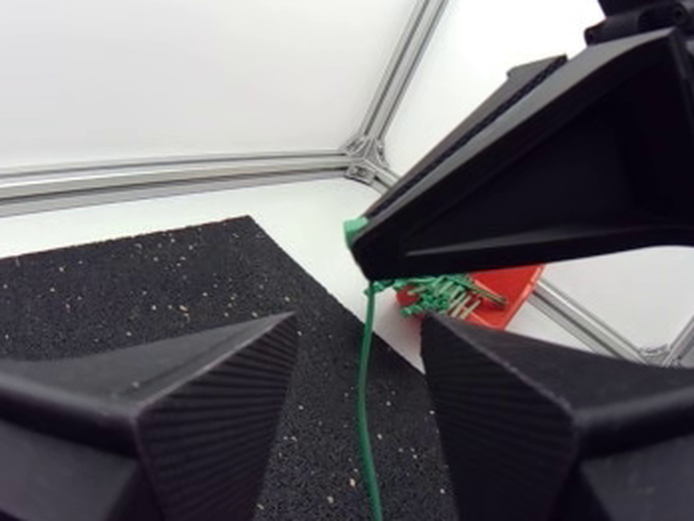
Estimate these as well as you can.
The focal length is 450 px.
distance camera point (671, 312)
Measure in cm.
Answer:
Around 61.1 centimetres.
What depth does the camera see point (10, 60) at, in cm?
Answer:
Around 32.8 centimetres.
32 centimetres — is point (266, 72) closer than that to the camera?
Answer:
No.
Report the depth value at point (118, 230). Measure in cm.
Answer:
Around 46.3 centimetres.
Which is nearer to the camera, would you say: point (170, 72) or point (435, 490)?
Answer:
Point (435, 490).
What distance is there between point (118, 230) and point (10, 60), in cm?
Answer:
Around 22.4 centimetres.
